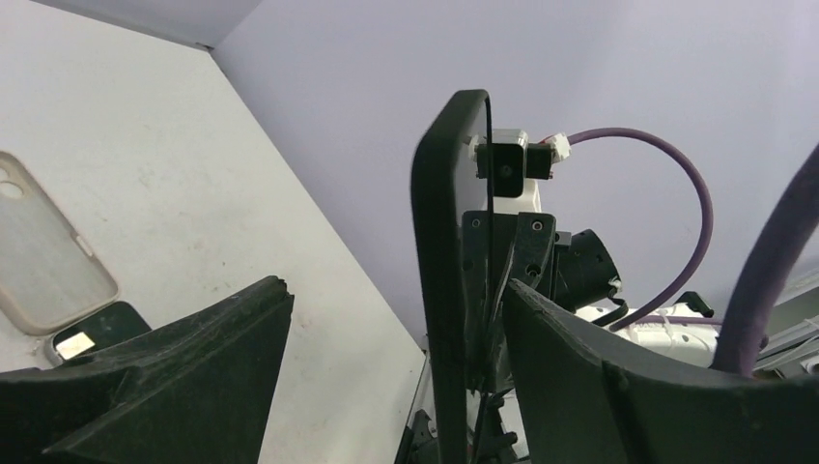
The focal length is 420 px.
Tell me whether the jaws would still fall short of the beige case @ (x=58, y=284) once pushed 18 centimetres along their axis.
No.
Tell me whether the jaws would still fall short of the phone @ (x=115, y=324) once pushed 4.2 centimetres along their axis.
Yes.
How far across, left or right, is the phone @ (x=115, y=324) from the jaws? A rough figure will do. Don't use digits.
Left: twenty-three centimetres.
